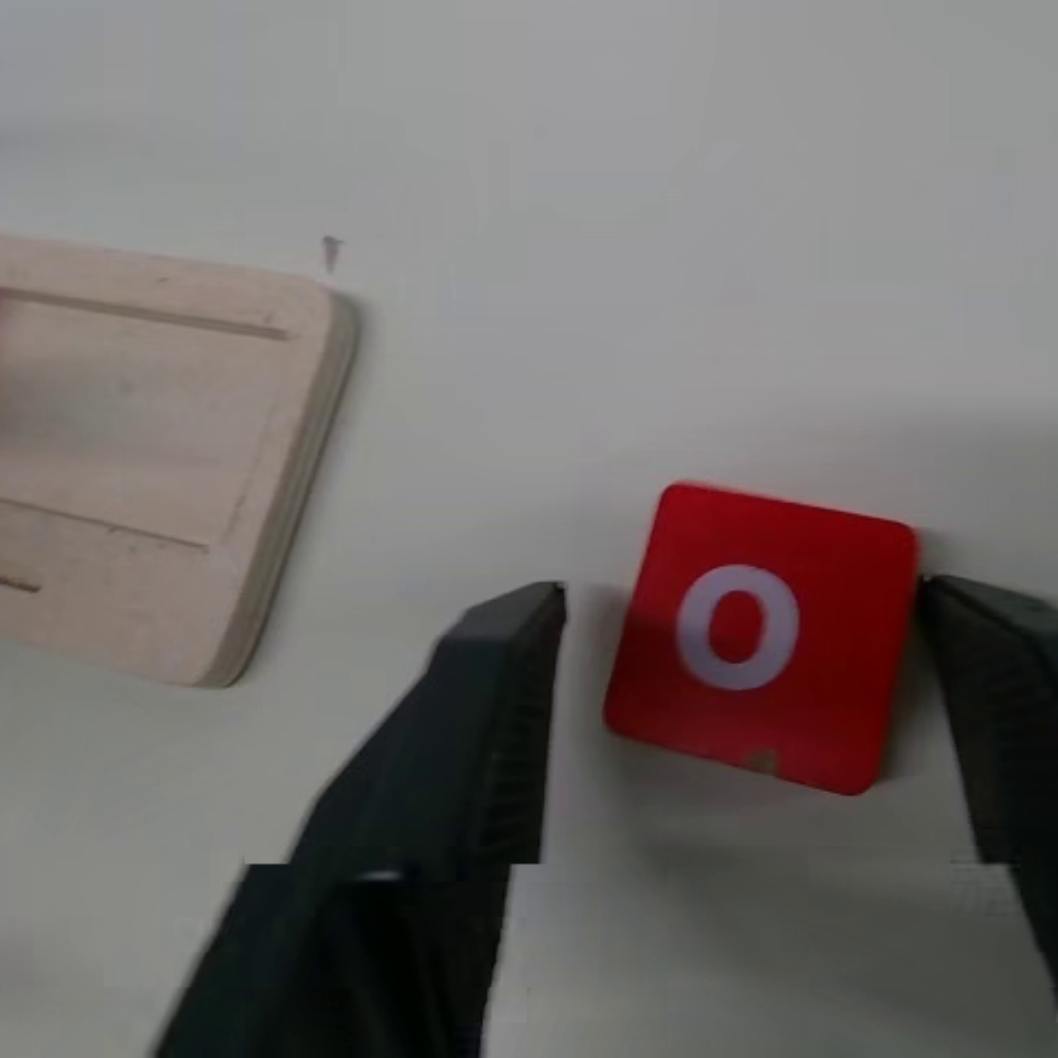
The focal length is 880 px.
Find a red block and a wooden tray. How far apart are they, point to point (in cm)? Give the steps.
Red block: at (772, 605), depth ≈ 10.3 cm
Wooden tray: at (150, 397), depth ≈ 13.4 cm
Offset across the image ≈ 9.6 cm
Depth offset = 13.4 − 10.3 = 3.1 cm
Distance = √(offset across the image² + depth offset²) = √(9.6² + 3.1²) = 10.1 cm
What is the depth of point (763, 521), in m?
0.10
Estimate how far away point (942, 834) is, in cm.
10.2
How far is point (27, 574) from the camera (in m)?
0.13
